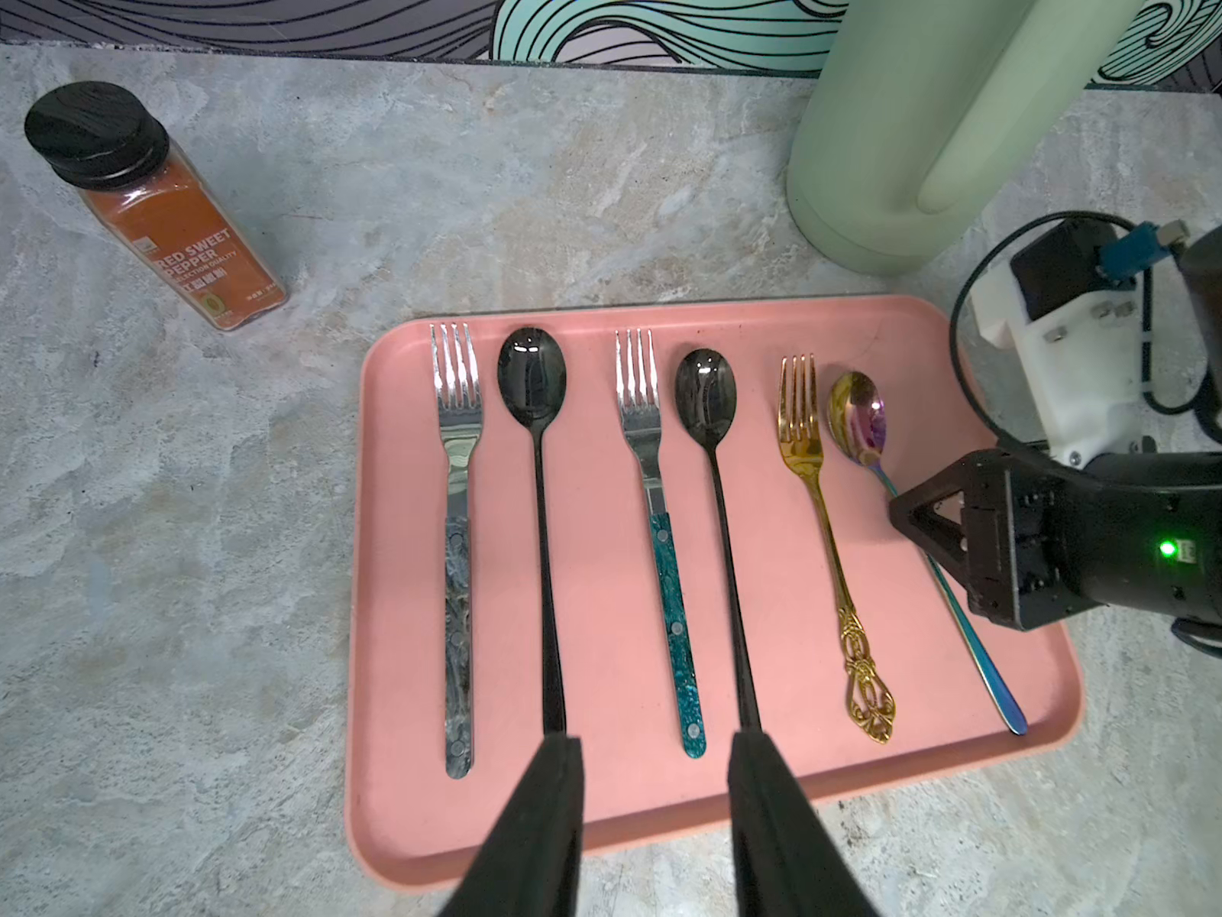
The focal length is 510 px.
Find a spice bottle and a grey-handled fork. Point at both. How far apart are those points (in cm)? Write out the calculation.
Spice bottle: at (108, 147), depth ≈ 21.1 cm
Grey-handled fork: at (454, 367), depth ≈ 30.4 cm
Offset in the image plane ≈ 12.6 cm
Depth offset = 30.4 - 21.1 = 9.3 cm
Total distance = sqrt(offset in the image plane^2 + depth offset^2) = sqrt(12.6^2 + 9.3^2) = 15.7 cm
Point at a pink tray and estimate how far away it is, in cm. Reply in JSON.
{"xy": [418, 816], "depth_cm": 23.3}
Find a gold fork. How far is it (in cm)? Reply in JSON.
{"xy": [871, 701], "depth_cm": 27.5}
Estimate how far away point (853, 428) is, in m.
0.318
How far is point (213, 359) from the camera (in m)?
0.292
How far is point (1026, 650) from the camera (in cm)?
29.7
